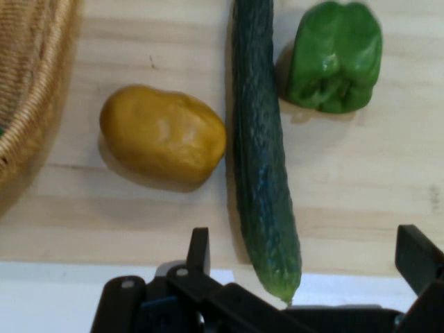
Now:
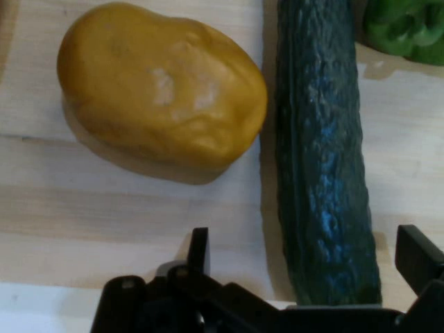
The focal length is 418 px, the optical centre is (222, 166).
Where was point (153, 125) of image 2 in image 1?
[158, 152]
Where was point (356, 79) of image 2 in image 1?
[279, 123]
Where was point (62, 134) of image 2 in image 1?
[98, 164]
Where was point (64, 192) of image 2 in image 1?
[99, 201]
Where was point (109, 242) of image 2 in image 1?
[130, 231]
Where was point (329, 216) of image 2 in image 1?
[263, 202]
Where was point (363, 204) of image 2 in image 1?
[285, 195]
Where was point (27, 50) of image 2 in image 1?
[74, 113]
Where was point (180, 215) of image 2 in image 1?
[175, 213]
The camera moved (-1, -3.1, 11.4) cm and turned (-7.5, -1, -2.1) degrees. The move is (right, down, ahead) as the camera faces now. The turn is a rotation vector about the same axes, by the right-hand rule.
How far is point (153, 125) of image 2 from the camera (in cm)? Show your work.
In image 1: (158, 152)
Lens distortion: small
With the camera's turn undone = (158, 152) rotated by (7.5, 1, 2.1) degrees = (166, 95)
Disparity in y = 95 - 125 = -30 px
Pixels from centre = 95 - 166 = -71 px
Depth = (focal length * move down - pixels from centre * move ahead) / disparity = (418 * (-3.1) - (-71) * 11.4) / (-30) = (-1295.8 - (-809.4)) / (-30) = -486.4 / (-30) = 16.2 cm
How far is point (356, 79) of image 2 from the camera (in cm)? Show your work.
In image 1: (279, 123)
Lens distortion: small
With the camera's turn undone = (279, 123) rotated by (7.5, 1, 2.1) degrees = (290, 69)
Disparity in x = 290 - 356 = -66 px
Pixels from centre = 290 - 222 = 68 px
Depth = (focal length * move right - pixels from centre * move ahead) / disparity = (418 * (-1) - 68 * 11.4) / (-66) = (-418 - 775.2) / (-66) = -1193.2 / (-66) = 18.1 cm
